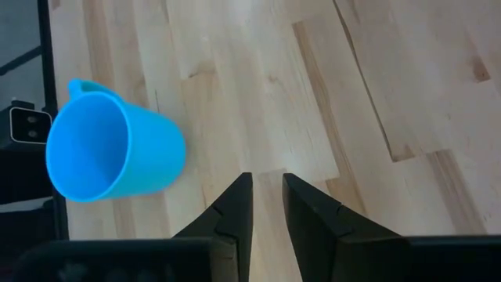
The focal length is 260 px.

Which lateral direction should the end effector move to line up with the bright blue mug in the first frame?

left

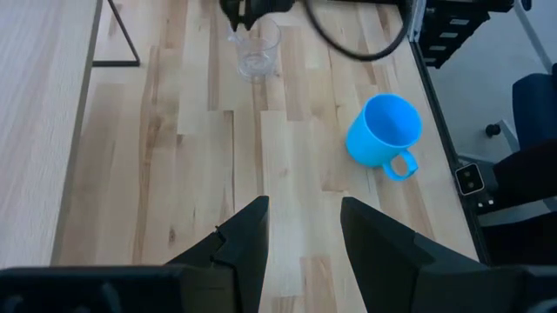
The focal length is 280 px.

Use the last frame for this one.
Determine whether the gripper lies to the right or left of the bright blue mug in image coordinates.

left

